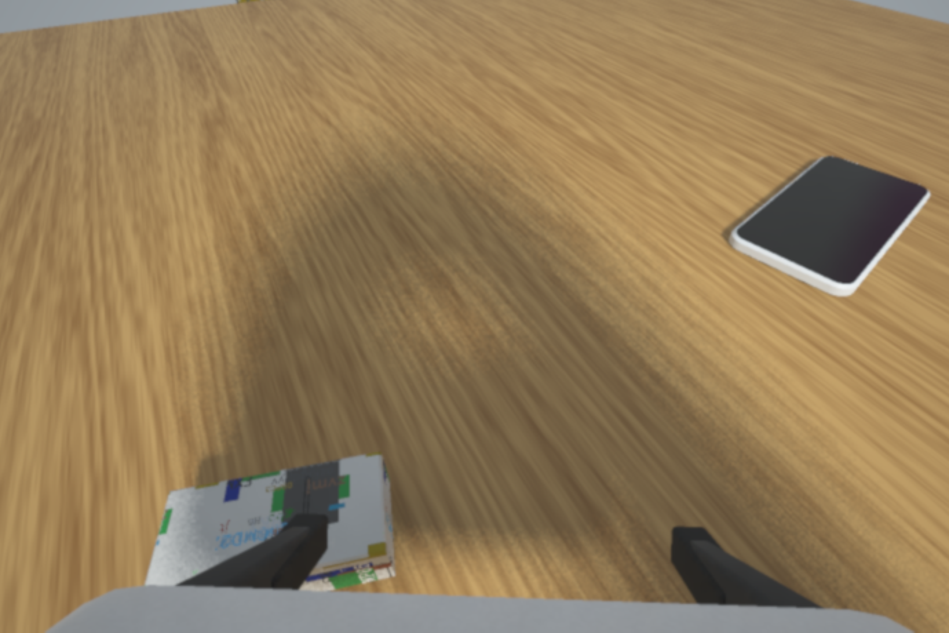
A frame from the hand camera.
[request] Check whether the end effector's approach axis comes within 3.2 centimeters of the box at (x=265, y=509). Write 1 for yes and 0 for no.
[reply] 0
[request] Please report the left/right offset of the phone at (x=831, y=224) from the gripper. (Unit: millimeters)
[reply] Right 196 millimeters
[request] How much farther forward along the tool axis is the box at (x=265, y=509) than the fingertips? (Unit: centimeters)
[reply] 2.6 centimeters
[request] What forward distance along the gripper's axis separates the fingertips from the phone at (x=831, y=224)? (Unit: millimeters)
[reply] 168 millimeters
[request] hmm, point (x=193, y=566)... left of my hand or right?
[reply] Left
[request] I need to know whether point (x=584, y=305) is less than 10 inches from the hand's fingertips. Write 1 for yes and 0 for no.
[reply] 1
